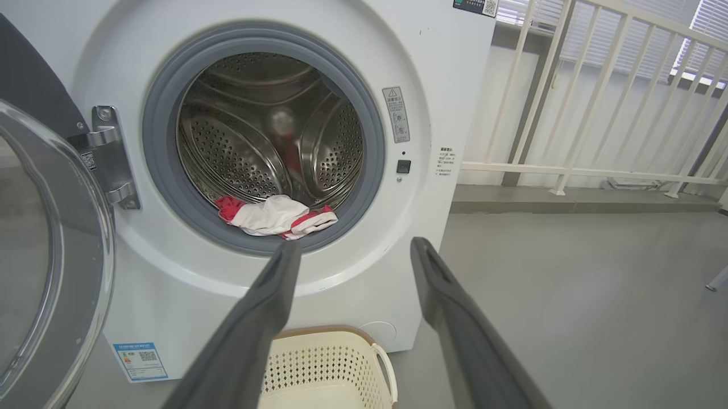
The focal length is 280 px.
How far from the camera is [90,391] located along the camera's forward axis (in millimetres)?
459

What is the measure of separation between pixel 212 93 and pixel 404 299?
584 mm

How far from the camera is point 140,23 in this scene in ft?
0.90

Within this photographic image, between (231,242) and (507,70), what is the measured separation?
4.355 feet

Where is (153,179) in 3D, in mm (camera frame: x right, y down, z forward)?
(-270, -23, 347)

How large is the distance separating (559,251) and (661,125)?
3.666ft

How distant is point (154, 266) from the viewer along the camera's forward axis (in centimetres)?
37.9

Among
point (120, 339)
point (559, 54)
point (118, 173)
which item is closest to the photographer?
point (118, 173)

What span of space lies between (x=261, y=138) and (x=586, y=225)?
4.725 feet

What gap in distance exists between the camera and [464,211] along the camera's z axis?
4.245 feet

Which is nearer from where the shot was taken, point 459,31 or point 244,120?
point 459,31

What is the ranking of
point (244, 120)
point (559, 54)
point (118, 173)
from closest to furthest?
point (118, 173) → point (244, 120) → point (559, 54)

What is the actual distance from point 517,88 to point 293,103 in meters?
1.11

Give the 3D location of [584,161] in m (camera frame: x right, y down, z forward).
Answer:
(1.195, -0.192, 1.449)

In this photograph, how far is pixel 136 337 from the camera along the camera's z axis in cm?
42.3

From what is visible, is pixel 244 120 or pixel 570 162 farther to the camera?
pixel 570 162

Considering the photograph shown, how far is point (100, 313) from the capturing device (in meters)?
0.22

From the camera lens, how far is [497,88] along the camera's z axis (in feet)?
4.08

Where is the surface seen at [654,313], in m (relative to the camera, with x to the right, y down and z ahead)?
(0.862, 0.345, 0.762)

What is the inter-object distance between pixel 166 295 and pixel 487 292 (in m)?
0.79

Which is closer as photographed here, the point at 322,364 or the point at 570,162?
the point at 322,364

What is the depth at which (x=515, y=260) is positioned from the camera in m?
0.97

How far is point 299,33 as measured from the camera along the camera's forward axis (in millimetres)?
316
